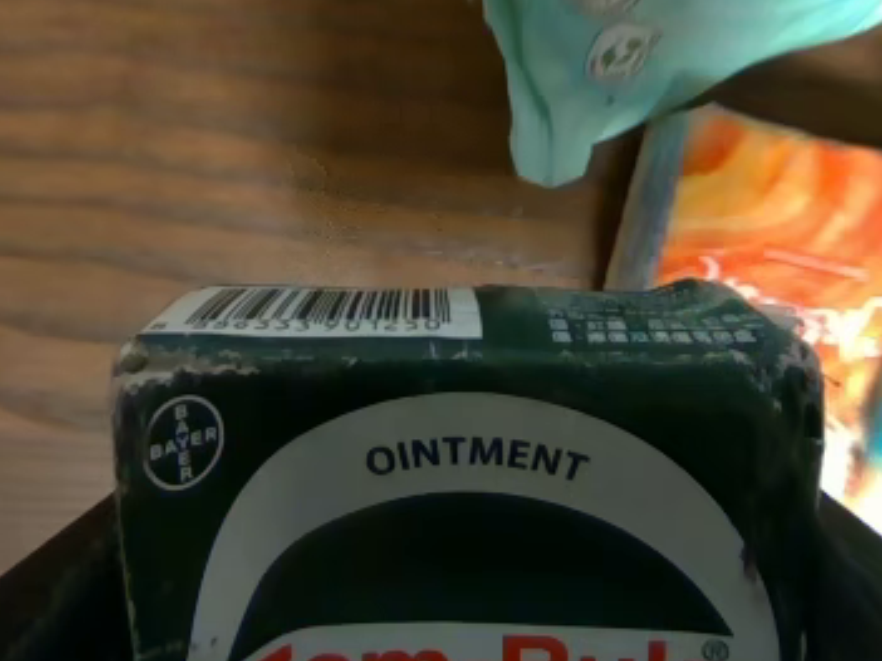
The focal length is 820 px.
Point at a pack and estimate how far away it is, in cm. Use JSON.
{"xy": [468, 481], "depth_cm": 6.4}
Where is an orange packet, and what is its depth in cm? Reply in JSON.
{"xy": [775, 212], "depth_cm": 14.3}
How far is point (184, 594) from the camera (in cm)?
6.6
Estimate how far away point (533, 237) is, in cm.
17.4
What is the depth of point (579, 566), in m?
0.07
